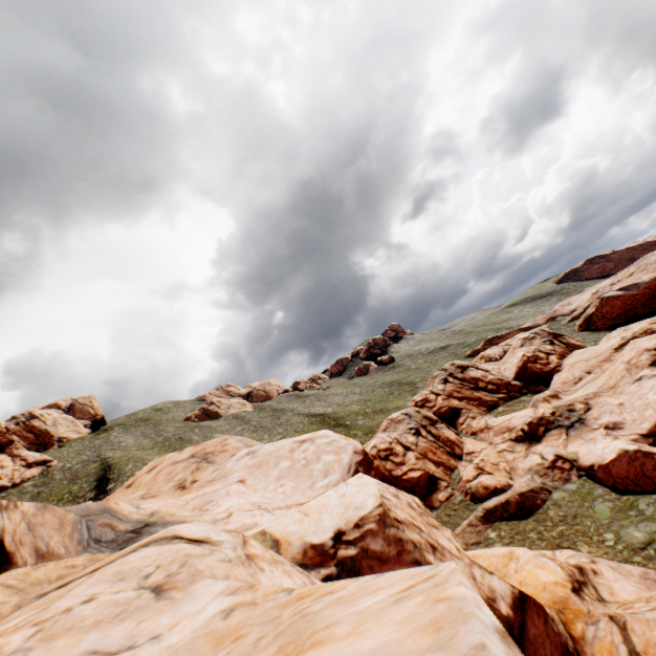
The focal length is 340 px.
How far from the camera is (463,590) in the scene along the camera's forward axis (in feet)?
8.83

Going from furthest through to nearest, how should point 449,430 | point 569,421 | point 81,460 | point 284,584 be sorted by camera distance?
point 81,460 > point 449,430 > point 569,421 > point 284,584

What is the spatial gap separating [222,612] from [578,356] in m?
56.9

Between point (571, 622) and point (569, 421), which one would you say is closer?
point (571, 622)

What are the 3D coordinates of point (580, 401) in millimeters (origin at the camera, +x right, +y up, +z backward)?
(26726, -7926, -35593)

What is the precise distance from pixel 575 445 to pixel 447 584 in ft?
122

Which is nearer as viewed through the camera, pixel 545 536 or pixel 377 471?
pixel 545 536

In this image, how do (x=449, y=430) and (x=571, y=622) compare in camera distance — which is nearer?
(x=571, y=622)

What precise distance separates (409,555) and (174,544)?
694cm

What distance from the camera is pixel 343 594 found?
3693 mm

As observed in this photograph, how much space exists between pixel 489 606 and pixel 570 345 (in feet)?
181

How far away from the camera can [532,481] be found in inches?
1169

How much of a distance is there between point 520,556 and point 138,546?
58.3 feet

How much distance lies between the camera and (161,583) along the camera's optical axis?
241 inches

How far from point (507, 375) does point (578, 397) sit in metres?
18.0

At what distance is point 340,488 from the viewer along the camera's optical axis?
12741 millimetres

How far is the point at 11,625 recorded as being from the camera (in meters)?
6.15

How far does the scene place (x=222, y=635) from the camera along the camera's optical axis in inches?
167

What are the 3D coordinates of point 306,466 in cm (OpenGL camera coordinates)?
(-117, -759, -1825)

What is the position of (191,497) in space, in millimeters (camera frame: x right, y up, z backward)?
(-7252, -9019, -17814)

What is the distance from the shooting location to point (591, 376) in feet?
137

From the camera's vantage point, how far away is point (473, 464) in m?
34.9

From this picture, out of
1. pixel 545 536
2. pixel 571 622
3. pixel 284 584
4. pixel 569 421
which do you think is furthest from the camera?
pixel 569 421
